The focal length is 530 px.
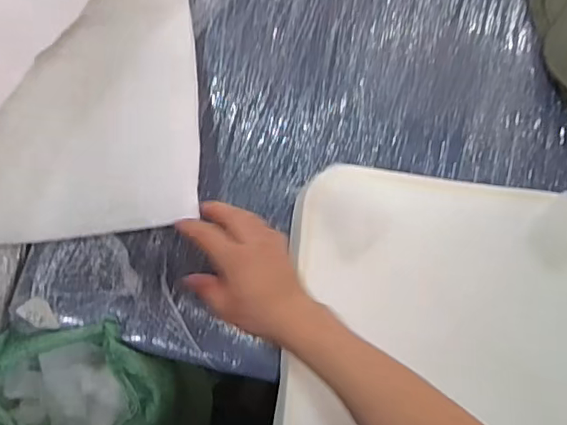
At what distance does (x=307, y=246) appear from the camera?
74.1 cm

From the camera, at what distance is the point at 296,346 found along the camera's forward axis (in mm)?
495

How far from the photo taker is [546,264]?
29.99 inches

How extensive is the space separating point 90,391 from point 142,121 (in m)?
0.385

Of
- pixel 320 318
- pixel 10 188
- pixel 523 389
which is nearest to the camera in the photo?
pixel 320 318

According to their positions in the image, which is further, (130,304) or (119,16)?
(130,304)

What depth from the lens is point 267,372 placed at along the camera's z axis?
0.751 m

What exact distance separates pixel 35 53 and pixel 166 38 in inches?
6.00

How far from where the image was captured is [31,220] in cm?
64.6

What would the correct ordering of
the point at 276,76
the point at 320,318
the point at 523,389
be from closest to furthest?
the point at 320,318 → the point at 523,389 → the point at 276,76

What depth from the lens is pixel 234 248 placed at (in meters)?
0.530

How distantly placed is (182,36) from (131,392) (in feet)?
1.589

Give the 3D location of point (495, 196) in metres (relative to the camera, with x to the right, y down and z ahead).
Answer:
(0.317, -0.023, 0.777)

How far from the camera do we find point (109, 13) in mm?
682

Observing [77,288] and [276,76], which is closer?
[77,288]

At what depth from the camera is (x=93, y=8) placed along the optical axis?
0.678 m

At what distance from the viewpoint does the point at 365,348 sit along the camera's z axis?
0.482 metres

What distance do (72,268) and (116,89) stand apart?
26.0 centimetres

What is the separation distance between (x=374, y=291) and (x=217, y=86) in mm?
390

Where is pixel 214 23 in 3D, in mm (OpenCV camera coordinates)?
(-103, -284, 856)

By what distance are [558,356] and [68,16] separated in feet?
2.585

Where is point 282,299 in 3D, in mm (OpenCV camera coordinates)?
(-1, 86, 508)

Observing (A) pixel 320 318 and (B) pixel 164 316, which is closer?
(A) pixel 320 318
